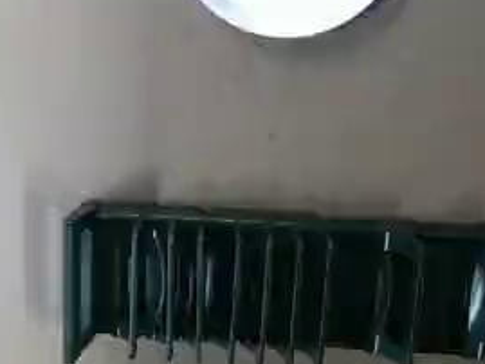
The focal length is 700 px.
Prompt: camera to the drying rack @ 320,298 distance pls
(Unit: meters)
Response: about 0.568m

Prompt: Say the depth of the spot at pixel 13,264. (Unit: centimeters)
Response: about 60.3cm

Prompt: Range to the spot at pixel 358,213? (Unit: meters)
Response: about 0.593m

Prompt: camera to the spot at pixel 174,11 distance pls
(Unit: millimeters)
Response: about 569mm

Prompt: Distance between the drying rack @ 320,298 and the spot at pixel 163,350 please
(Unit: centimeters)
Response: about 15.2cm

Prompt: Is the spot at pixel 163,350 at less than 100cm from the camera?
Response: yes

